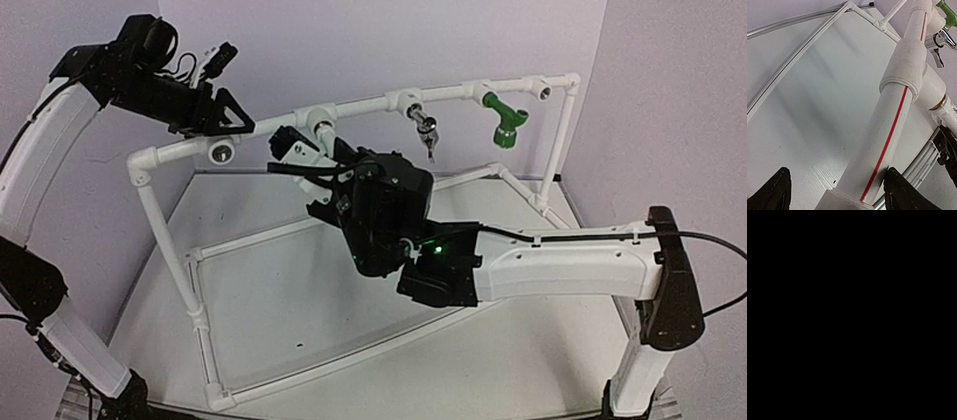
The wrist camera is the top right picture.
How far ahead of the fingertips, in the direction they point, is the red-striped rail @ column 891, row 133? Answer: 1.6 centimetres
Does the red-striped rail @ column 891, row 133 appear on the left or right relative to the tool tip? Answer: Right
